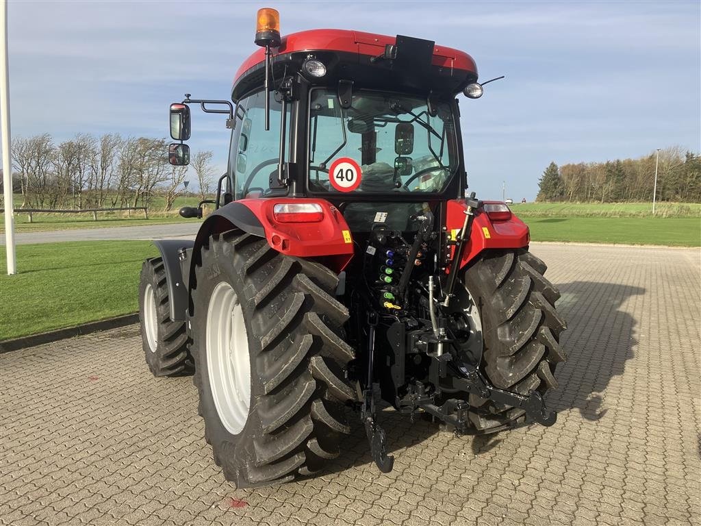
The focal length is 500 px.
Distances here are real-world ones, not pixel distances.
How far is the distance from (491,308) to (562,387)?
2.00 metres

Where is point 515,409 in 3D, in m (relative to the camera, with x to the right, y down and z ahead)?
(1.04, 0.93, 3.20)

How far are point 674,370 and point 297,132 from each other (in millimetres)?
4730

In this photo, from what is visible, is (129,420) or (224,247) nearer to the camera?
(224,247)

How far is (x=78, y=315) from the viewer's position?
23.2 ft

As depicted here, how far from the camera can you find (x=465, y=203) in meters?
3.25

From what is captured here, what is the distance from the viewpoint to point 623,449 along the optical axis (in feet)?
11.4

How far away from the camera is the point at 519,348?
3143 mm

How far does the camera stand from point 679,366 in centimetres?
546

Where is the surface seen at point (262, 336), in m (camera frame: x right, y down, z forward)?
(-0.45, 0.37, 2.57)

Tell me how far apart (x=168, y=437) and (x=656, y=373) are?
4.73 m

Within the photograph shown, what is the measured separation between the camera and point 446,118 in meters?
3.63

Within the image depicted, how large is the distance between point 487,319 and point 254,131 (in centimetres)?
208

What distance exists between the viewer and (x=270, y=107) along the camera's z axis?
10.9 feet

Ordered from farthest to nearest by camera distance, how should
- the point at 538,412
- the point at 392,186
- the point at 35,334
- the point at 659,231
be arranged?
1. the point at 659,231
2. the point at 35,334
3. the point at 392,186
4. the point at 538,412

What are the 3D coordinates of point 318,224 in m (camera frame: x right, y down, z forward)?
(-0.18, -0.21, 2.79)

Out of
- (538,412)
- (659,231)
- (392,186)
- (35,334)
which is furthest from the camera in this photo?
(659,231)

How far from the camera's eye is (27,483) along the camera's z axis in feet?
9.74

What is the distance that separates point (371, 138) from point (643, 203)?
71500 mm

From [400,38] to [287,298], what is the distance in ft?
5.60

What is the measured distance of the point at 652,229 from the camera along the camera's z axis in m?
31.7

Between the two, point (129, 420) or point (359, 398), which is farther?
point (129, 420)

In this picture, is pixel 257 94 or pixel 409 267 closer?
pixel 409 267
